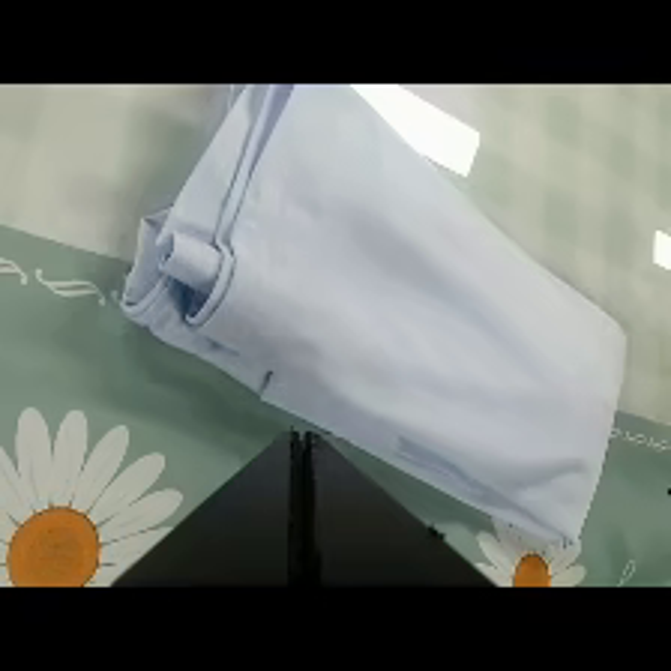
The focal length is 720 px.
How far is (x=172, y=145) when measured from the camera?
356 millimetres

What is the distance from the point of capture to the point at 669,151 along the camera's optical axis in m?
0.66

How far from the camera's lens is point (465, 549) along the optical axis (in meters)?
0.45

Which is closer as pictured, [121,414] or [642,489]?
[121,414]

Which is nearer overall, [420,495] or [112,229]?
[112,229]

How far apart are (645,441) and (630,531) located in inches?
2.95

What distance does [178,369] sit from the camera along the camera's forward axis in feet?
1.13

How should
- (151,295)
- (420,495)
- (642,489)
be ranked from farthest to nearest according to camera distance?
(642,489)
(420,495)
(151,295)

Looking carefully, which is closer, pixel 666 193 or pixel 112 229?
pixel 112 229

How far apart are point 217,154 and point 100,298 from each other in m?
0.08

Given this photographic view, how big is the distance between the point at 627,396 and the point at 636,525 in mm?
100

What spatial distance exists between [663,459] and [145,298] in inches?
18.45

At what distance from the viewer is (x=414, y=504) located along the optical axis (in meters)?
0.42

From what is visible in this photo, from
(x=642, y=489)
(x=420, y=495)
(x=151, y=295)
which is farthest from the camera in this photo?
(x=642, y=489)

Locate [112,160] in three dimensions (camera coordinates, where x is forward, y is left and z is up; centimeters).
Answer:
(33.6, 9.4, 8.8)

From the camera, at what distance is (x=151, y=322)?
12.54 inches

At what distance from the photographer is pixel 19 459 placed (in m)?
0.29

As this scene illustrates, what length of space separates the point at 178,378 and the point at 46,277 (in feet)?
0.25

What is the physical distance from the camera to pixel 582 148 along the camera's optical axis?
1.890 ft

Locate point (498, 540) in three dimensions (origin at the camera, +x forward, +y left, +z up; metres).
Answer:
(0.462, -0.119, -0.124)

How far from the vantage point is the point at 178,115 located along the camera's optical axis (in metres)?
0.36

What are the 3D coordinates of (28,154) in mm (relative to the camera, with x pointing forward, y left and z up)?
(313, 124, 84)

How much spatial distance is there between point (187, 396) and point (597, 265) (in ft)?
1.23
